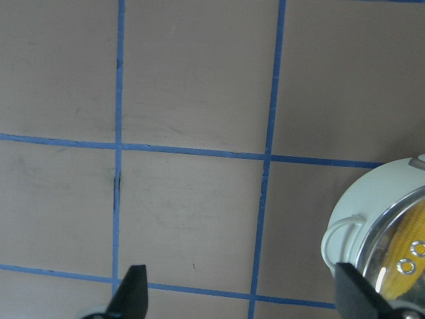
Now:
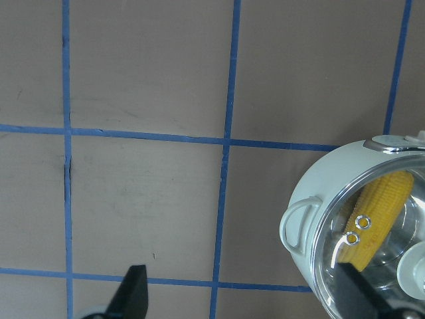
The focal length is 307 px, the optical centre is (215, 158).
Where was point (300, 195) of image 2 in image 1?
[342, 213]
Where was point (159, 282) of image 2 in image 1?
[198, 292]
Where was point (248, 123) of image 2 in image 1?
[288, 140]
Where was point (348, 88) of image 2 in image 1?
[392, 105]
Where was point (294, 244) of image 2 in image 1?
[335, 262]
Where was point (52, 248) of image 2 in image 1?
[101, 255]
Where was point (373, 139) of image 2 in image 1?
[419, 157]
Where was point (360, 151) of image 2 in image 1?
[405, 169]
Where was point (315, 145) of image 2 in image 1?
[358, 162]
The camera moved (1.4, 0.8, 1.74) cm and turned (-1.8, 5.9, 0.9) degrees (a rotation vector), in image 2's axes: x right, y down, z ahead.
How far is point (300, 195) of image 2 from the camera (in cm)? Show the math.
In image 1: (342, 213)
Lens distortion: small
Corrected for the turn = (342, 213) rotated by (1.8, -5.9, -0.9) degrees = (307, 200)
Disparity in x = 307 - 300 = 7 px, too small to triangulate
Depth: about 41.5 cm
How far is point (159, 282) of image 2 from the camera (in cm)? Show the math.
In image 1: (198, 292)
Lens distortion: small
Corrected for the turn = (198, 292) rotated by (1.8, -5.9, -0.9) degrees = (168, 283)
Disparity in x = 168 - 159 = 9 px, too small to triangulate
Depth: about 50.7 cm
